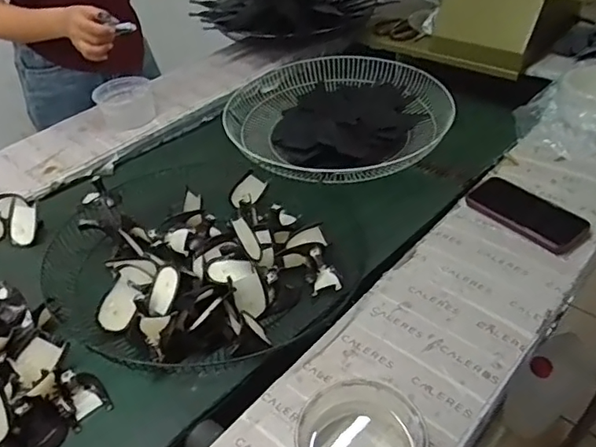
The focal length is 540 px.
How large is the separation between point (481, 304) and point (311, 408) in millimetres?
273

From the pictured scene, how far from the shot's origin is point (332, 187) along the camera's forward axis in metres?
0.88

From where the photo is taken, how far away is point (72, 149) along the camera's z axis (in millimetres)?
1027

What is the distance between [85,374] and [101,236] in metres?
0.24

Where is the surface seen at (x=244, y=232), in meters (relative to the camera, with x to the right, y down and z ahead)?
(-0.072, 0.012, 0.732)

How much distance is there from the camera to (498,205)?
2.583ft

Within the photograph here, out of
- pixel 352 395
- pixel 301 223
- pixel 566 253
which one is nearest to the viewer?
pixel 352 395

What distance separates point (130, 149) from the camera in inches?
41.20

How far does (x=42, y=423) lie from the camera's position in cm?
59.4

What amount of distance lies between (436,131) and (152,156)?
1.802ft

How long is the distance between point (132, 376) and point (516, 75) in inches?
38.30

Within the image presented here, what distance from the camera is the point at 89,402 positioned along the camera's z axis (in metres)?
0.62

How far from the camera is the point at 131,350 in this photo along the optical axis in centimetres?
68.6

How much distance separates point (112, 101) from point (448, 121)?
2.177ft

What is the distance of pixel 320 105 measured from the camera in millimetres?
1104

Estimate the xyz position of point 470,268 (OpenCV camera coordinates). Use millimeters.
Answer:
(226, 59, 707)

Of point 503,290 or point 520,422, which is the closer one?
point 503,290

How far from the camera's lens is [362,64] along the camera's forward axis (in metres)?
1.26

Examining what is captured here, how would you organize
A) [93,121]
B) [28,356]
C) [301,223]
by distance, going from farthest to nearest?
[93,121], [301,223], [28,356]

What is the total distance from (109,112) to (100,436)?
0.68 meters

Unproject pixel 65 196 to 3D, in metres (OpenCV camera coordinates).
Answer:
(-0.392, -0.046, 0.908)

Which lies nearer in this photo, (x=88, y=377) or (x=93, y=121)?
(x=88, y=377)

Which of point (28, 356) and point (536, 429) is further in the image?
point (536, 429)
